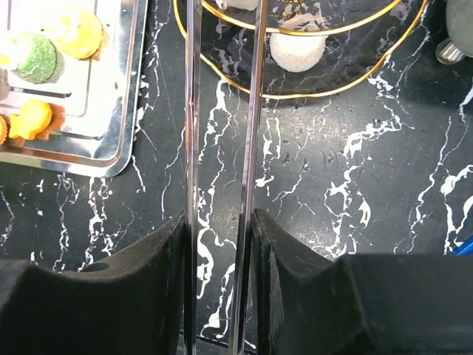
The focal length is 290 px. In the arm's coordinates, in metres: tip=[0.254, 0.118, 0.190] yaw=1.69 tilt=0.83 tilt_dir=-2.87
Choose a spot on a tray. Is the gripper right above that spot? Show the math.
Tray: at (91, 94)
Where the gripper would land: (251, 186)
Gap right in the image ≈ -0.187 m
Gap up in the image ≈ 0.106 m
Image right, in the arm's axes = (cos(yaw), sin(yaw)) = (cos(1.69), sin(1.69)) = (-0.119, 0.993)
Image up, in the arm's axes = (-sin(yaw), cos(yaw)) = (-0.993, -0.119)
Move = gap right * image right + gap up * image up = -0.187 * (-0.119, 0.993) + 0.106 * (-0.993, -0.119) = (-0.083, -0.198) m
Goal = tip + move = (0.254, 0.118) + (-0.083, -0.198) = (0.171, -0.080) m
Distance to move = sqrt((-0.083)^2 + (-0.198)^2) = 0.215 m
Lined up (within 0.02 m)? 0.215 >= 0.02, so no
